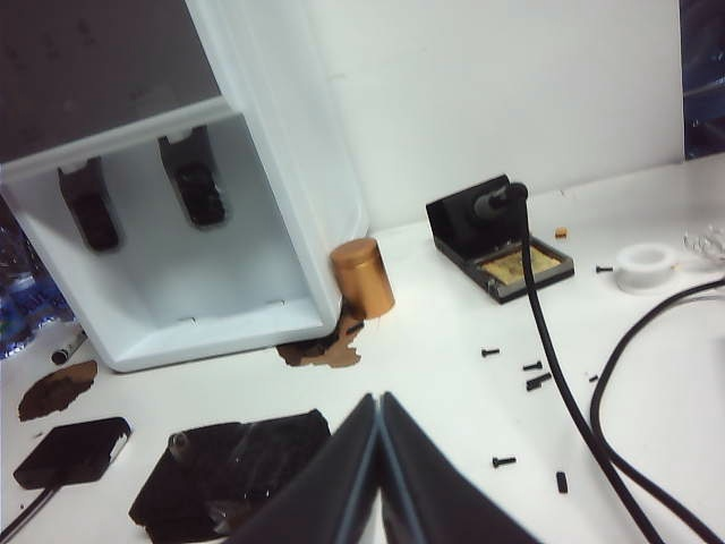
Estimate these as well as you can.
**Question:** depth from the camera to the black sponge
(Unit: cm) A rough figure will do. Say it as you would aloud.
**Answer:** thirty-one centimetres

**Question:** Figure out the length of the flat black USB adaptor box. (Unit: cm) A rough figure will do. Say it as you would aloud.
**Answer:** eight centimetres

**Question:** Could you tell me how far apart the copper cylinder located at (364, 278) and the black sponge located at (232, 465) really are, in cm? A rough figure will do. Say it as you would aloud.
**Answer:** twenty centimetres

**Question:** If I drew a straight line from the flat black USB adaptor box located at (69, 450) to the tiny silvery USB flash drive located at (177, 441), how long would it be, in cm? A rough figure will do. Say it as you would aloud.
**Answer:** eleven centimetres

